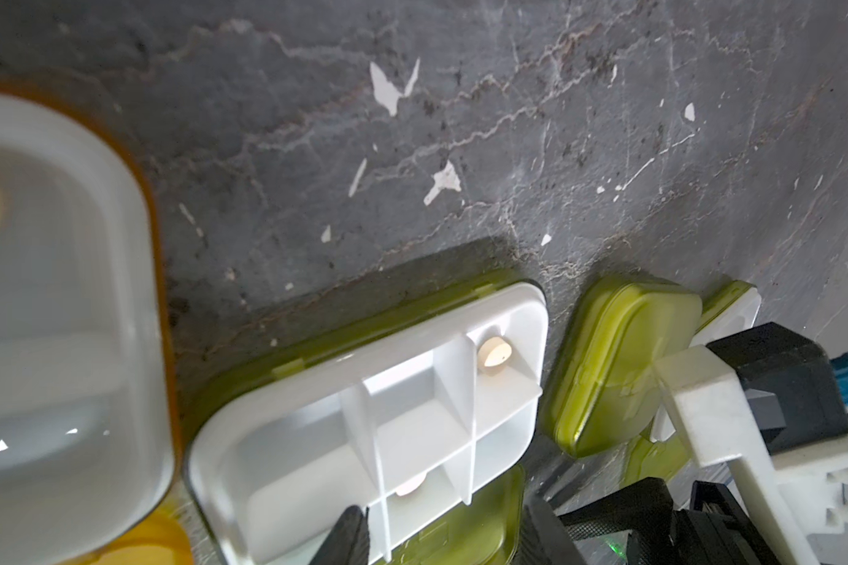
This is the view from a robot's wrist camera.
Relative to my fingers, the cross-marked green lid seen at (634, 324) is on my right.
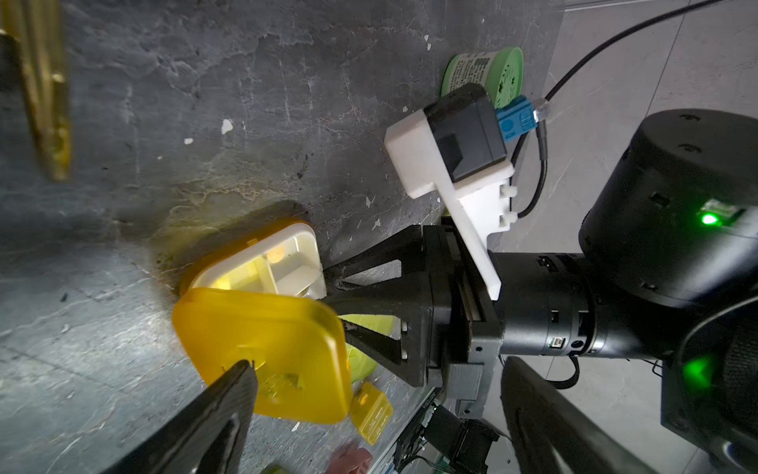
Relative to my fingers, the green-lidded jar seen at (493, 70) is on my right.
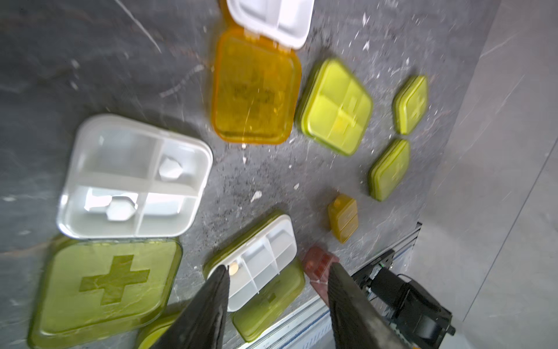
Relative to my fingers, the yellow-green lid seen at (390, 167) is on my right.
